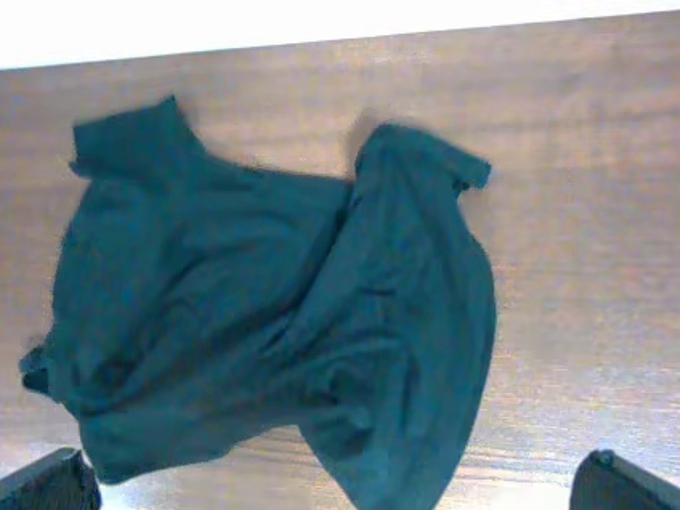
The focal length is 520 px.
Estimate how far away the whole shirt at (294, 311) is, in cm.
52.7
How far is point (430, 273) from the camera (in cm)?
46.9
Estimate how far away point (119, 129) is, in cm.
56.1
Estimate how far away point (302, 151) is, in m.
0.519
